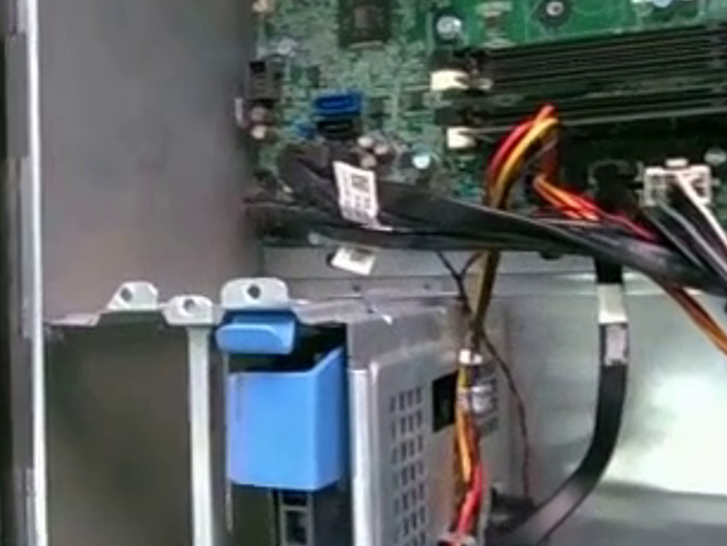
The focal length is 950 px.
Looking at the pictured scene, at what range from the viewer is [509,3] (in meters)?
0.34

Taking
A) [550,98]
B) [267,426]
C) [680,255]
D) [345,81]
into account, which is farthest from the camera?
[345,81]

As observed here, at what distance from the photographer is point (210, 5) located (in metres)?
0.34

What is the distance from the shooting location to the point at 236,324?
0.703ft

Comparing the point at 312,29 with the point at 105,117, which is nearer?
the point at 105,117

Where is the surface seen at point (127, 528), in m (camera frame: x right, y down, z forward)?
(-0.074, 0.080, 0.294)

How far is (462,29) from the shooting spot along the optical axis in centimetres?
34.1

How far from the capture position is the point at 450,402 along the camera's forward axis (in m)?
0.28

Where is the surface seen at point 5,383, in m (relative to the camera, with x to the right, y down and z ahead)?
(-0.088, 0.027, 0.228)

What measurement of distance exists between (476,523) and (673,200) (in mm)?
113

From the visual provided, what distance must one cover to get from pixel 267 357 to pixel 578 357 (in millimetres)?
159

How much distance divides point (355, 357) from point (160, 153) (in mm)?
132

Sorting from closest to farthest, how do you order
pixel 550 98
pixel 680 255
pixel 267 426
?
pixel 267 426 → pixel 680 255 → pixel 550 98

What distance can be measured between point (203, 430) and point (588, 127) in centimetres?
15.8

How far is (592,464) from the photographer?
0.30 meters

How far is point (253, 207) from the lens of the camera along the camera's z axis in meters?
0.34

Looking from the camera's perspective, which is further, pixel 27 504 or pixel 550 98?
pixel 550 98

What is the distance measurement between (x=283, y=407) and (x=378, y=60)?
180mm

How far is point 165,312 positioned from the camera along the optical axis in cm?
22.3

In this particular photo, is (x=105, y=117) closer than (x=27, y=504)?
No

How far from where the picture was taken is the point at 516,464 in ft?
1.10

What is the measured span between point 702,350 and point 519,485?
7.8 centimetres

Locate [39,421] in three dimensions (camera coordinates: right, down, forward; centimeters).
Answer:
(-7.9, 3.6, 22.9)
